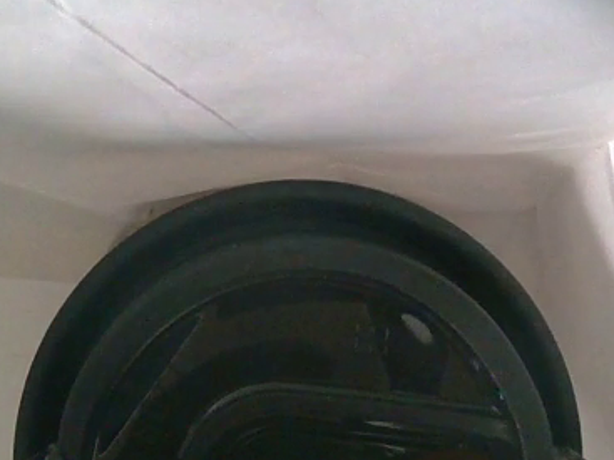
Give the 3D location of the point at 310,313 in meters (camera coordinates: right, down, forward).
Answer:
(0.000, 0.011, 0.084)

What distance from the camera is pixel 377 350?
0.271ft

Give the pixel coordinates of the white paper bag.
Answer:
[261,2]

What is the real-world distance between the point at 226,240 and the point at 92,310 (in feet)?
0.074

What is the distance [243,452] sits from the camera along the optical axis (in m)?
0.083

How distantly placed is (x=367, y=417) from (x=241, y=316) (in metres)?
0.020

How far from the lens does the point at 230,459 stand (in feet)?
0.271

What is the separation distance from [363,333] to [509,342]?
2.1 cm

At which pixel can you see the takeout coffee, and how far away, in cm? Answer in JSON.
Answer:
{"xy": [301, 439], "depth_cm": 8.2}

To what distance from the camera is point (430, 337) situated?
8.2 centimetres

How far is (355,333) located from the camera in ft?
0.273

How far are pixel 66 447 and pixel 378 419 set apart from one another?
0.132 ft

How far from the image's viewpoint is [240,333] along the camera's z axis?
0.084 m

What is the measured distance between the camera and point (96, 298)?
91 millimetres

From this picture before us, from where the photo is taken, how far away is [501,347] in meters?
0.082

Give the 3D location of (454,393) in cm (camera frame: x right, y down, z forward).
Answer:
(1.8, 2.0, 8.1)
